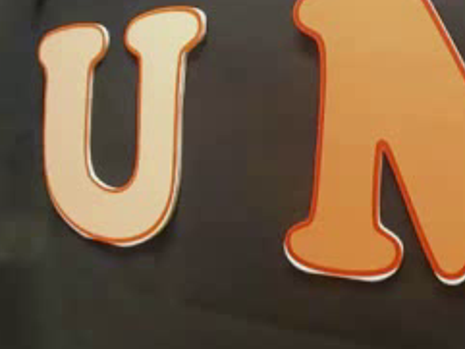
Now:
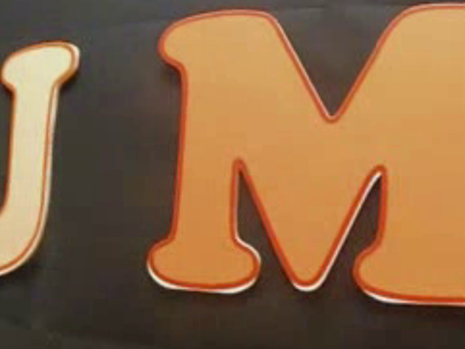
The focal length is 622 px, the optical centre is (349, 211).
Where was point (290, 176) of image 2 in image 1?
[438, 161]
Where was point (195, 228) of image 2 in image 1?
[335, 211]
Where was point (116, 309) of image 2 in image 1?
[252, 289]
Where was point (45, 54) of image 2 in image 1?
[170, 19]
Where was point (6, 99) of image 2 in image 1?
[132, 65]
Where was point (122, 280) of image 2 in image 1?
[258, 260]
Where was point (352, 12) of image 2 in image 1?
out of view
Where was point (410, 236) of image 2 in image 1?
out of view
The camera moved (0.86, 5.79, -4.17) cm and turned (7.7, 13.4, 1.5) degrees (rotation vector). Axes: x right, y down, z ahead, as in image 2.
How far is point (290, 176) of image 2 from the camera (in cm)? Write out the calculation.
In image 1: (438, 161)
Lens distortion: too large to triangulate
Depth by eye: about 55.1 cm
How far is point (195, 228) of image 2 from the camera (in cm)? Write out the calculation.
In image 1: (335, 211)
Lens distortion: small
With the camera's turn undone = (335, 211) rotated by (-7.7, -13.4, -1.5) degrees = (186, 299)
Shift in y = 299 - 228 = 71 px
Pixels from centre = 299 - 211 = 88 px
Depth = (focal length * move down - pixels from centre * move ahead) / shift = (622 * 5.79 - 88 * (-4.17)) / 71 = (3601.38 - (-366.96)) / 71 = 3968.34 / 71 = 55.9 cm
